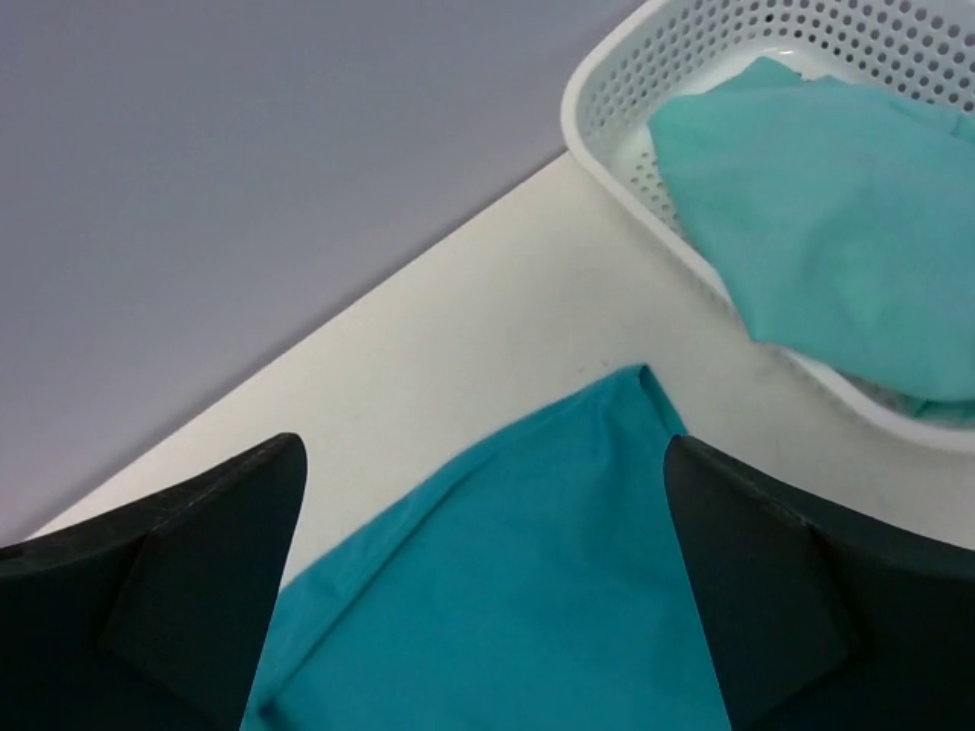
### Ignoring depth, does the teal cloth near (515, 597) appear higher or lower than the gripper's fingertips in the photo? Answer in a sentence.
In the photo, the teal cloth near (515, 597) appears lower than the gripper's fingertips.

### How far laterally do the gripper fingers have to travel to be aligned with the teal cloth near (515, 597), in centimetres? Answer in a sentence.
Lining my fingers up with the teal cloth near (515, 597) takes a sideways move of 2.4 cm right.

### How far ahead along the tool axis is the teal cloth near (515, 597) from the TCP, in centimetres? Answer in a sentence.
The along-axis distance from the fingertips to the teal cloth near (515, 597) works out to 5.5 cm.

